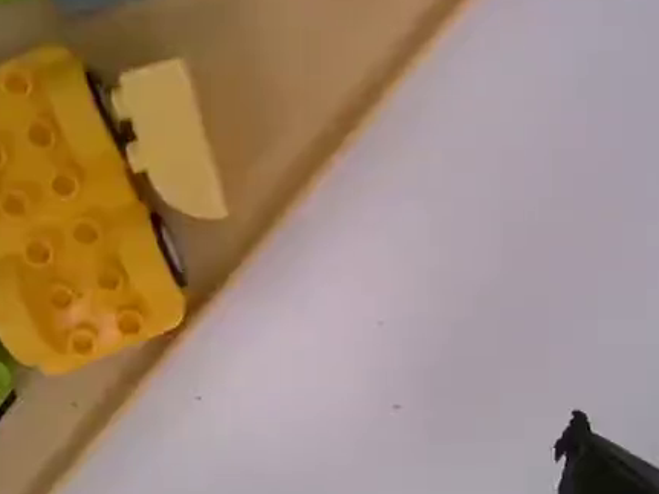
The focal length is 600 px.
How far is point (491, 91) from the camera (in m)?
0.22
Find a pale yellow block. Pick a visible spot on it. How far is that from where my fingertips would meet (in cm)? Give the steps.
Where the fingertips would meet: pixel (271, 468), depth ≈ 9.5 cm
Pale yellow block: pixel (170, 139), depth ≈ 17.6 cm
Ahead = object depth - fingertip depth = 17.6 - 9.5 = 8.1 cm
Right of the fingertips ≈ -2.9 cm
Down from the fingertips ≈ -6.7 cm
Total distance = √(ahead² + right² + down²) = √(8.1² + (-2.9)² + (-6.7)²) = 10.9 cm
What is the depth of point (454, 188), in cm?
22.3
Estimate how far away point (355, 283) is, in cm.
22.6
